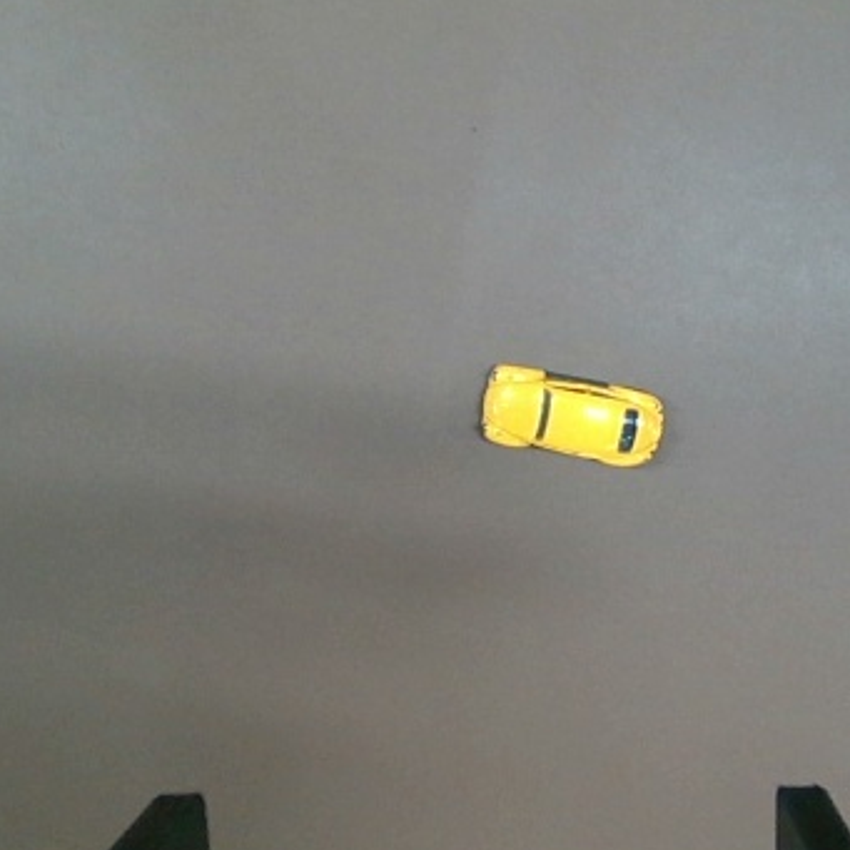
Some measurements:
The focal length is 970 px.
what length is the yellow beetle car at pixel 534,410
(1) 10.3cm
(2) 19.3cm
(1)
